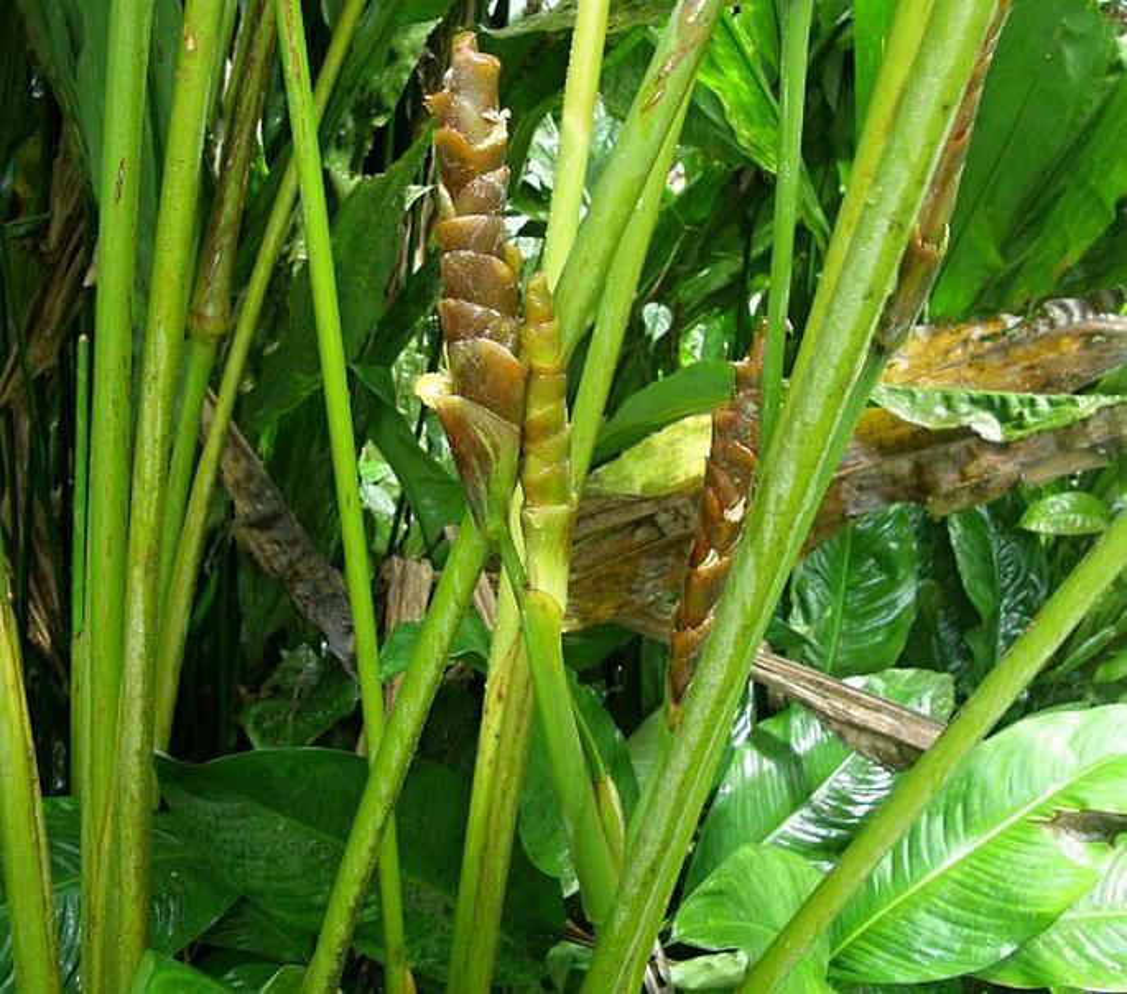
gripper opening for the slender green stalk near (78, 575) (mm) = 7
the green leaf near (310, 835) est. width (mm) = 115
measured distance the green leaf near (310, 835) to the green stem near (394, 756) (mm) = 361
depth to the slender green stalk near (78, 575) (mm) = 1052
